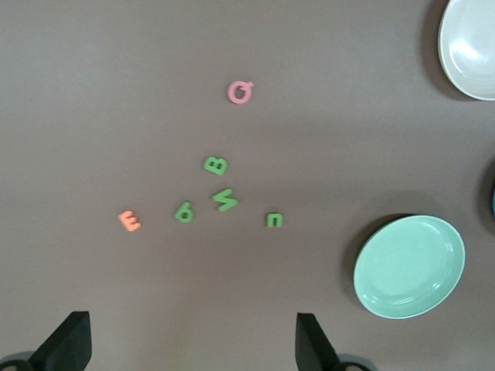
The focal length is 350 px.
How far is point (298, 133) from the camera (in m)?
0.542
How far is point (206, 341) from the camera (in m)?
0.640
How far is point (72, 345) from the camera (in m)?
0.132
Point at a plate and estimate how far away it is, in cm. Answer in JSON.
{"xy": [411, 263], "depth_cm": 62.2}
